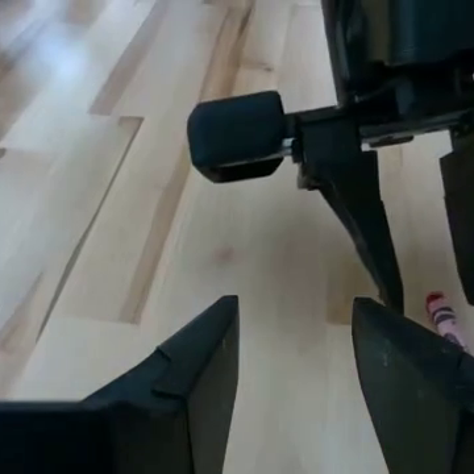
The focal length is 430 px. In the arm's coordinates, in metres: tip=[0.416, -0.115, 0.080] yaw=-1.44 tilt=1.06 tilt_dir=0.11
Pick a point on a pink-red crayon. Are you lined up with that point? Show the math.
Pink-red crayon: at (441, 314)
Going straight down, the gripper lands at: (276, 422)
Offset right in the image ≈ 0.077 m
Offset up in the image ≈ 0.047 m
Image right, in the arm's axes = (cos(yaw), sin(yaw)) = (cos(-1.44), sin(-1.44)) = (0.130, -0.991)
Image up, in the arm's axes = (-sin(yaw), cos(yaw)) = (0.991, 0.130)
Move = offset right · image right + offset up · image up = 0.077 · (0.130, -0.991) + 0.047 · (0.991, 0.130) = (0.057, -0.070) m
Goal = tip + move = (0.416, -0.115) + (0.057, -0.070) = (0.473, -0.185) m
Distance to move = √(0.057² + (-0.070)²) = 0.090 m
Lined up (within 0.02 m)? 0.090 ≥ 0.02, so no
